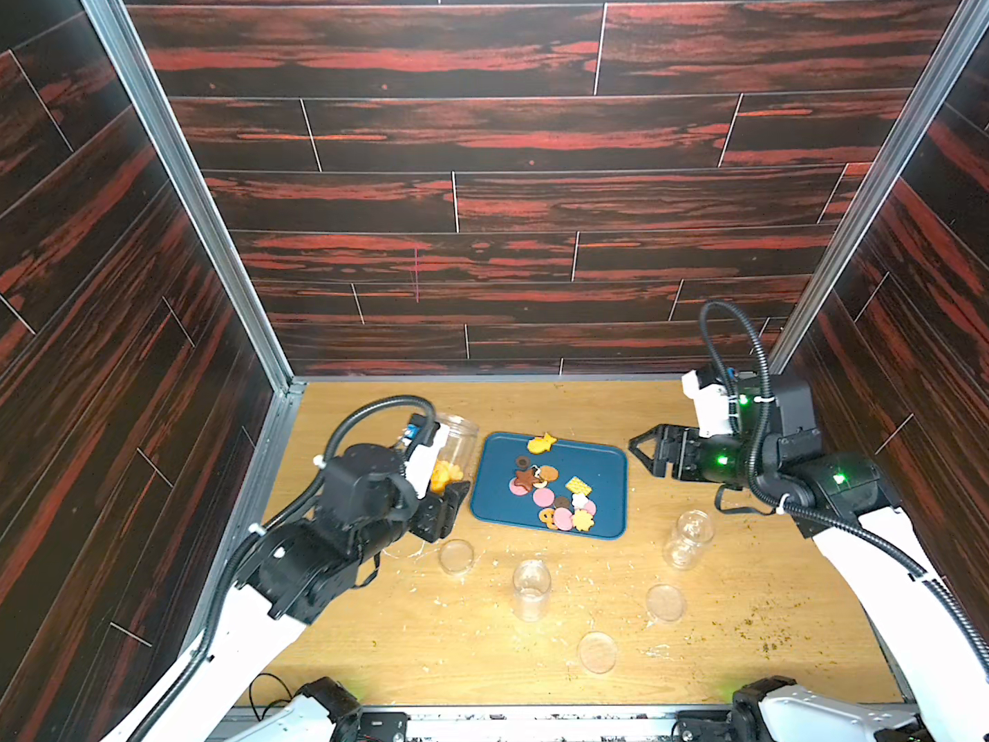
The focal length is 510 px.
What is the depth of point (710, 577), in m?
0.92
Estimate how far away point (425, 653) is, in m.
0.84
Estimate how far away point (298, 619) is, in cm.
45.2
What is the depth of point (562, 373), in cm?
124.8
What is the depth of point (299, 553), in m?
0.46
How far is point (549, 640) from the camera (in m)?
0.85
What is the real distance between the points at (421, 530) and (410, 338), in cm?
65.8
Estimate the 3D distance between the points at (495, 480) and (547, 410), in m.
0.23
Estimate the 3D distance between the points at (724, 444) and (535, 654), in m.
0.48
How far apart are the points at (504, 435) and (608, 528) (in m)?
0.30
